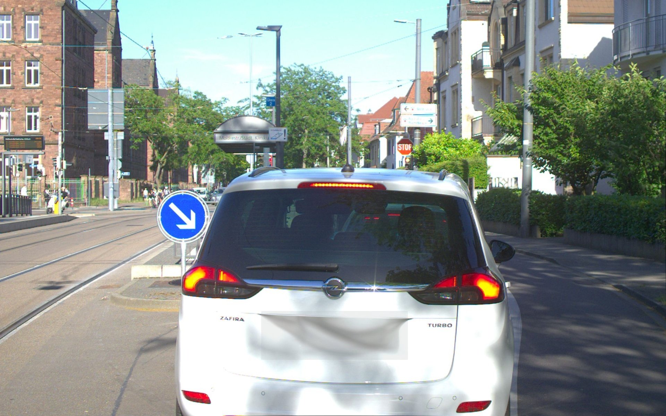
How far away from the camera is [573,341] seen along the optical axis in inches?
485

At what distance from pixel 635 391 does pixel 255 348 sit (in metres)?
4.60

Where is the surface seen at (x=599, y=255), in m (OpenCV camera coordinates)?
(5.87, 1.12, 25.94)

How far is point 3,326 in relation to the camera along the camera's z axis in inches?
512

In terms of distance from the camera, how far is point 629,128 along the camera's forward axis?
29209 mm

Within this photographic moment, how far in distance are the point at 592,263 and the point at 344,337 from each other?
1925 centimetres

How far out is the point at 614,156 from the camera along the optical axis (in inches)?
1191

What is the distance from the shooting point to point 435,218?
591cm

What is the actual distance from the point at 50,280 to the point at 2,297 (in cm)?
305

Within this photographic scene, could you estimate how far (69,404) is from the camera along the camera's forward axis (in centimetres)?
832

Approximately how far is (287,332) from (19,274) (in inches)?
612

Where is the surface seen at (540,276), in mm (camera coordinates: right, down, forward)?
(3716, 1277, 21001)

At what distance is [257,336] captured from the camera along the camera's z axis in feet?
19.3

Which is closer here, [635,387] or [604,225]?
[635,387]

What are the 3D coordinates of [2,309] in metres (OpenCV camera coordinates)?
(-4.05, 1.30, 14.68)

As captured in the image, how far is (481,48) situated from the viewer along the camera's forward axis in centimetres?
6681

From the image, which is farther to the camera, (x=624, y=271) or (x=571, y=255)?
(x=571, y=255)

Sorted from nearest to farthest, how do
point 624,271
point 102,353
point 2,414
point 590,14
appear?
point 2,414 → point 102,353 → point 624,271 → point 590,14

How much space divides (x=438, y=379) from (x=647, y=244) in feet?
66.9

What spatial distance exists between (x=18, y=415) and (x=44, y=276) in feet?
41.2

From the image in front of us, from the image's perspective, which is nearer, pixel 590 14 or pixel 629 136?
pixel 629 136

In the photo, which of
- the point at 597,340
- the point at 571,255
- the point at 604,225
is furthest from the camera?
the point at 604,225

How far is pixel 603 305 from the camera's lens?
53.1 ft
